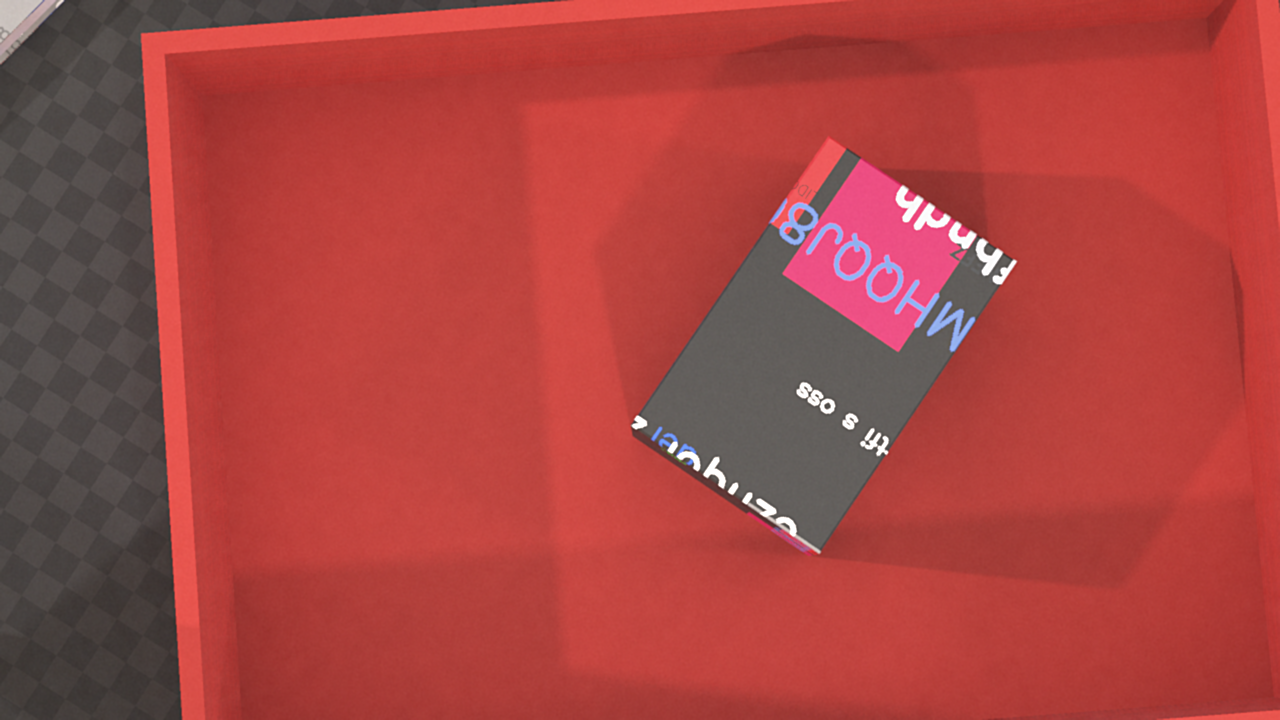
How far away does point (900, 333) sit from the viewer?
84.2 cm

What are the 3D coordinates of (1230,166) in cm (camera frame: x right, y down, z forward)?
(21.0, -6.9, 89.5)

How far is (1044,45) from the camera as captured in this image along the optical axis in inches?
35.97

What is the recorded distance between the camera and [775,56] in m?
0.914

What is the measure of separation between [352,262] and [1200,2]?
12.41 inches

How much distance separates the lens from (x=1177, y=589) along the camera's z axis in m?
0.896

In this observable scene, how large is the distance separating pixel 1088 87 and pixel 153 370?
0.353 meters

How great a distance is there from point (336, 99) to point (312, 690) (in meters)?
0.213

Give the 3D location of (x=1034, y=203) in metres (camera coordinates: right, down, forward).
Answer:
(0.142, -0.056, 0.908)

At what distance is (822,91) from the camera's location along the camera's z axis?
91.3 centimetres

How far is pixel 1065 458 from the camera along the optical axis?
90.0 centimetres

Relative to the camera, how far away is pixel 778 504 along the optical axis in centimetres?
83.7

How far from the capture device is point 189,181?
872mm

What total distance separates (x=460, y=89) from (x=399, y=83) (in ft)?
0.073
